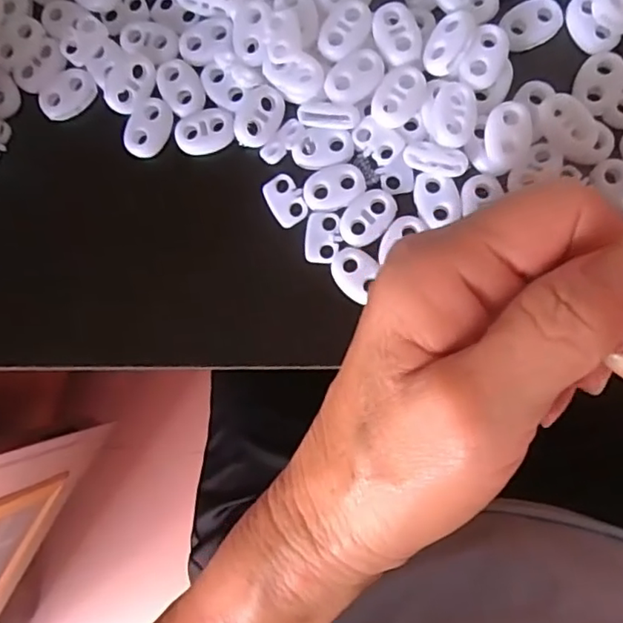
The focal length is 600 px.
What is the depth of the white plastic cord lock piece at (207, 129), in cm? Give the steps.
Edges: (174, 132), (233, 132)
Real size ≈ 2.2 cm
Size in pixels = 233 - 174 = 59 px
Depth = focal length × real size / size in pixels = 600 × 2.2 / 59 = 22.4 cm
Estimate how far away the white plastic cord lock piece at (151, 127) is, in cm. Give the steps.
Edges: (149, 97), (149, 158)
Real size ≈ 2.3 cm
Size in pixels = 158 - 97 = 61 px
Depth = focal length × real size / size in pixels = 600 × 2.3 / 61 = 22.6 cm
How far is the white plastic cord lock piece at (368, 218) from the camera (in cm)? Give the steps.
Edges: (386, 192), (346, 242)
Real size ≈ 2.3 cm
Size in pixels = √((386 - 346)² + (242 - 192)²) = 64 px
Depth = focal length × real size / size in pixels = 600 × 2.3 / 64 = 21.6 cm
